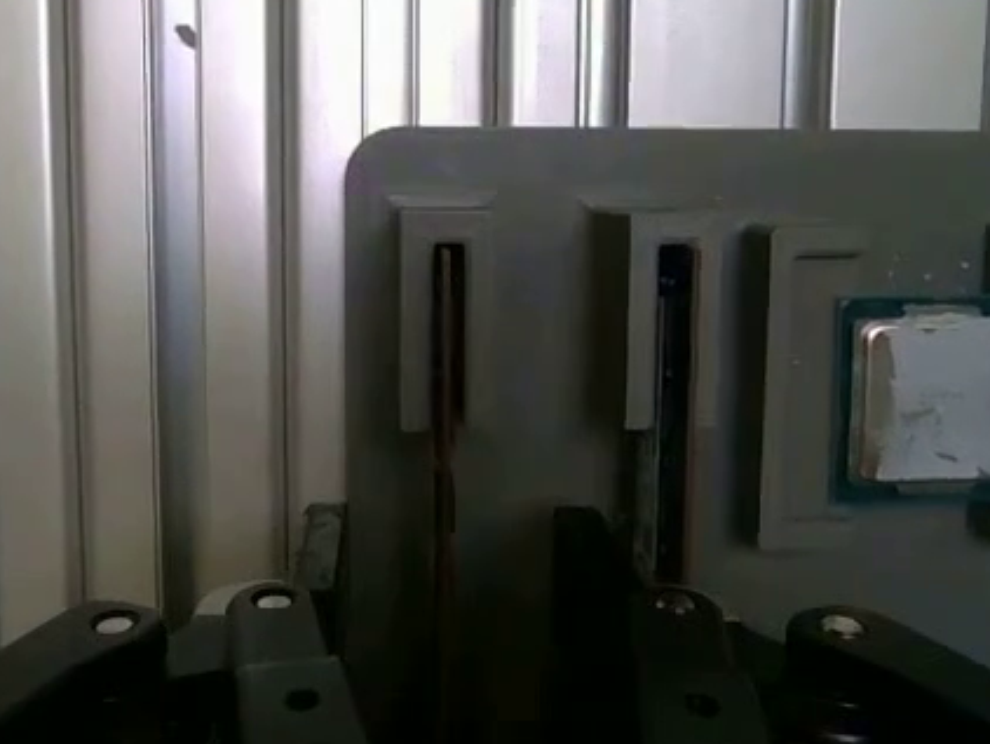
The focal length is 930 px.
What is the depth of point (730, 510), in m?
0.172
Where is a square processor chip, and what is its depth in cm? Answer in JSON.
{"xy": [934, 400], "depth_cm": 16.1}
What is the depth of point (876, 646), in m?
0.100
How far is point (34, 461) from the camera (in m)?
0.175
